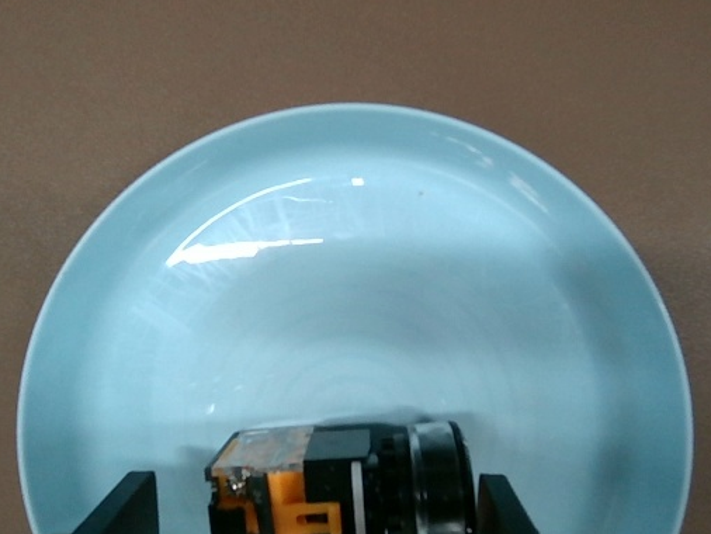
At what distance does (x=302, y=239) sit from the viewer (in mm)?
159

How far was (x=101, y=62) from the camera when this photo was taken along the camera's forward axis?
0.17 metres

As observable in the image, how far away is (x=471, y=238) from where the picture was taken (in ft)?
0.52

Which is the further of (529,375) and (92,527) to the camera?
(529,375)

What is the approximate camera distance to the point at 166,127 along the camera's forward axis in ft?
0.55

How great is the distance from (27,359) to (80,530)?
0.06 metres

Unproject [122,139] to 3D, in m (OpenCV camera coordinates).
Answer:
(-0.071, -0.039, 0.167)

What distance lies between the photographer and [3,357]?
0.17m

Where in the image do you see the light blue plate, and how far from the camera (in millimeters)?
(361, 277), 159 millimeters

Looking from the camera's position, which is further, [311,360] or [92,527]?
[311,360]

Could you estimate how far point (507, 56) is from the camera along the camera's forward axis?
165 mm

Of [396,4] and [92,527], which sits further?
[396,4]

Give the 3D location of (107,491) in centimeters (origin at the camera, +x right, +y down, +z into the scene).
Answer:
(-7.4, 6.6, 15.6)

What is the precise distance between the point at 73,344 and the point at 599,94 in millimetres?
170

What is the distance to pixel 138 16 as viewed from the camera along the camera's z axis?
16.7 centimetres

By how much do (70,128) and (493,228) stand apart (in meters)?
0.13

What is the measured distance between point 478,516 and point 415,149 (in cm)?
10.3

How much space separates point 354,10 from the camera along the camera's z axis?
6.55 inches
